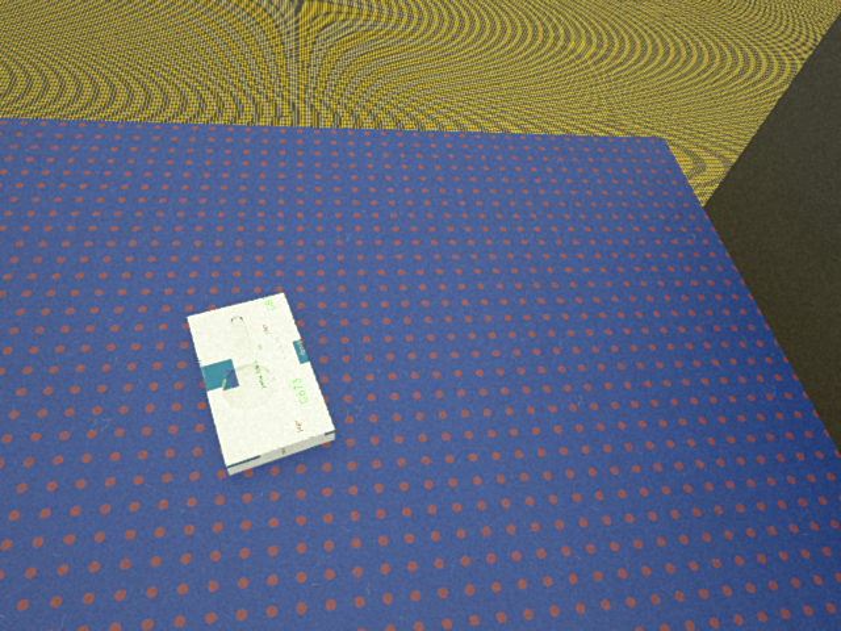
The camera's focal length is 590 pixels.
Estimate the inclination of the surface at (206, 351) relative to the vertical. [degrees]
90
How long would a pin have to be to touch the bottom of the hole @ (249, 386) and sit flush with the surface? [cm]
0.5
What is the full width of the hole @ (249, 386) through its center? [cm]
3.3
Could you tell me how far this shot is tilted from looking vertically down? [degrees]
36
